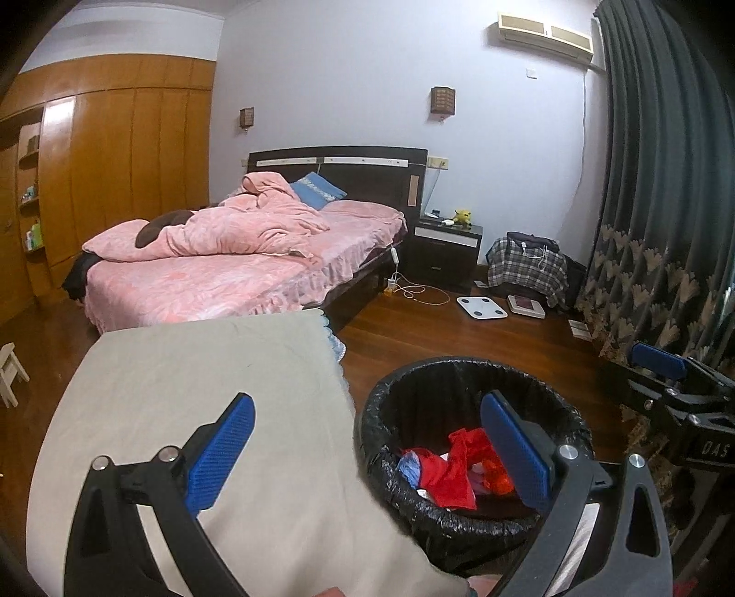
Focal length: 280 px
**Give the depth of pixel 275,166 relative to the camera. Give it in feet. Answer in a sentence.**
Relative to the camera, pixel 275,166 sits at a depth of 8.1 ft.

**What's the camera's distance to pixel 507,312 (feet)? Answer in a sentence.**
Measured from the camera, pixel 507,312 is 5.8 ft away.

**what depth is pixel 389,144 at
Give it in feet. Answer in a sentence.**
Judging by eye, pixel 389,144 is 6.8 ft from the camera.

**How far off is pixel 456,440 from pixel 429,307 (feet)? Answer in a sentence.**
The Euclidean distance from pixel 429,307 to pixel 456,440 measures 4.5 ft.

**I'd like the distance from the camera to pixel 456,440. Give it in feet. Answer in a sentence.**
The distance between the camera and pixel 456,440 comes out to 1.4 ft.

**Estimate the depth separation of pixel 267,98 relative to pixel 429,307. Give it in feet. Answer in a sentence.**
The range offset of pixel 267,98 beyond pixel 429,307 is 1.5 ft.

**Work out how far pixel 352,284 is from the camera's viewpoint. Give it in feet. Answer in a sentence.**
The z-distance from the camera to pixel 352,284 is 4.7 ft.

